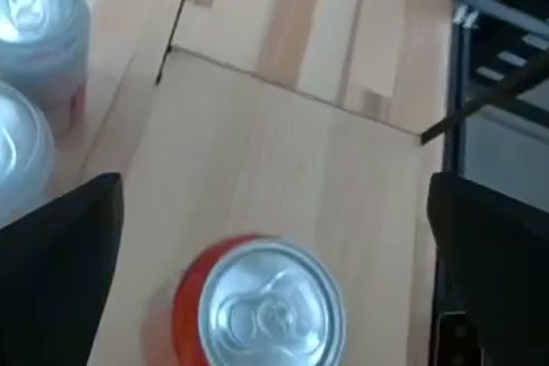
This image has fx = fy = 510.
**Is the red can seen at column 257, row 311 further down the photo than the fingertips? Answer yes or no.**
Yes

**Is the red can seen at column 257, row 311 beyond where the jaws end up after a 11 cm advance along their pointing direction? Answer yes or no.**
No

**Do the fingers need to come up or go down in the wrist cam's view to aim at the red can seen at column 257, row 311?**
Down

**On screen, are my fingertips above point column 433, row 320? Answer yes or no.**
Yes

